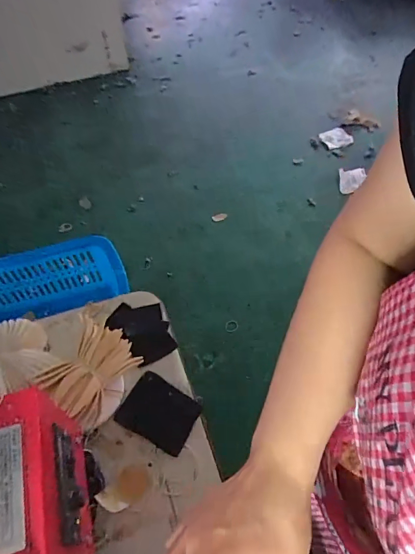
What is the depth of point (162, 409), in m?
0.535
